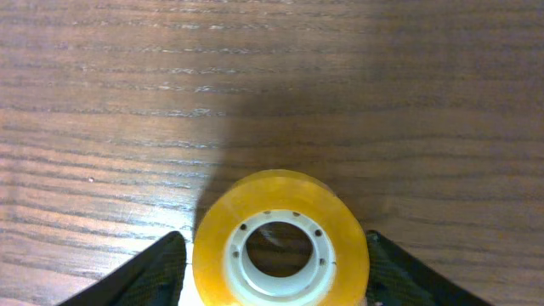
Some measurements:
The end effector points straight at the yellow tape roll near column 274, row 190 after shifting 0.002 meters to the right and 0.026 meters up.
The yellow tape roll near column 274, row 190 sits 0.083 meters from the camera.
